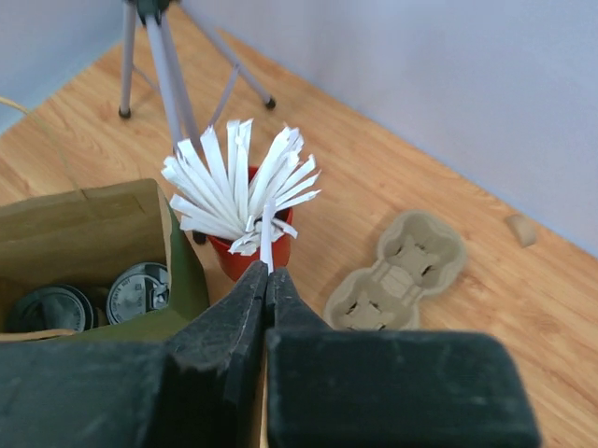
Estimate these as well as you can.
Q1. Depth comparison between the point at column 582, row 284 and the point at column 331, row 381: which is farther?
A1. I'd go with the point at column 582, row 284.

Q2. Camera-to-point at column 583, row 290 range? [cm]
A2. Roughly 59.8 centimetres from the viewpoint.

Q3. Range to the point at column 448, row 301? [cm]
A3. The camera is 58.0 centimetres from the point at column 448, row 301.

